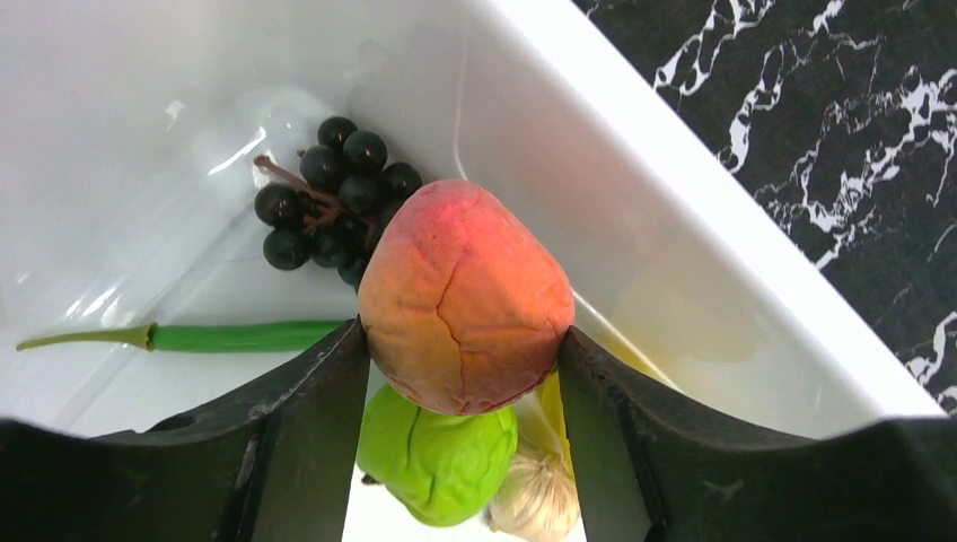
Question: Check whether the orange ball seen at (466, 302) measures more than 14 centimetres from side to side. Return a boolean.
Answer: false

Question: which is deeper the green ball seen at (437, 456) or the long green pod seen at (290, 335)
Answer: long green pod

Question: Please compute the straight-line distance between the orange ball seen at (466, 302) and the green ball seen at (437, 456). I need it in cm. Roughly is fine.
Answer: 9

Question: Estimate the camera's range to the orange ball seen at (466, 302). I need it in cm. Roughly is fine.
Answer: 12

